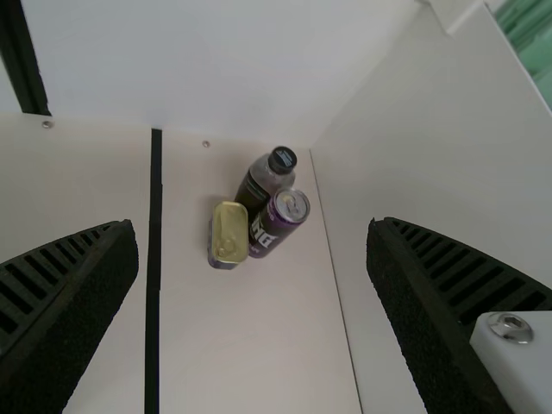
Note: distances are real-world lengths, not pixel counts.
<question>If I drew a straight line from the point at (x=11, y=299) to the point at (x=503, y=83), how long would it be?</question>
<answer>448 millimetres</answer>
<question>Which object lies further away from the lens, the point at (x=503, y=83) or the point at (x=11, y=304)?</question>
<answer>the point at (x=503, y=83)</answer>
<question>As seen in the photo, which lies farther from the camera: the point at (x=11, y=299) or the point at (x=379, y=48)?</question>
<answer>the point at (x=379, y=48)</answer>
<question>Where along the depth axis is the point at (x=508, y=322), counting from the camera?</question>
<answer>63 millimetres</answer>
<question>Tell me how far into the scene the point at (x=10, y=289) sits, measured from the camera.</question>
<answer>75 millimetres</answer>
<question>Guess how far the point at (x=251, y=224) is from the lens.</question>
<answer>539 millimetres</answer>
